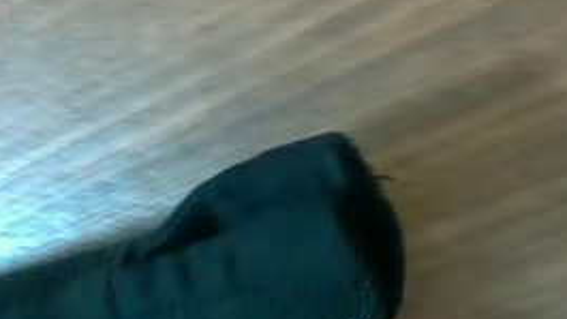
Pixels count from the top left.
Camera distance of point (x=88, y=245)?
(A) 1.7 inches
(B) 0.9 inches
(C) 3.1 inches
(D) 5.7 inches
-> D
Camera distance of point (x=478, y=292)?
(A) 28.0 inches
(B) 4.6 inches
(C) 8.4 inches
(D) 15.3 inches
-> B
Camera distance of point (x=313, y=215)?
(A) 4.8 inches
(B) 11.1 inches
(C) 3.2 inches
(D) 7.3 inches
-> A
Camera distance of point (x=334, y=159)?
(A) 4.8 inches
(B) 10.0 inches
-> A
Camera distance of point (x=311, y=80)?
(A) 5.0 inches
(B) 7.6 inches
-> A
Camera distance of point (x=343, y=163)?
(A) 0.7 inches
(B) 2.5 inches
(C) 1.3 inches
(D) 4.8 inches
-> D
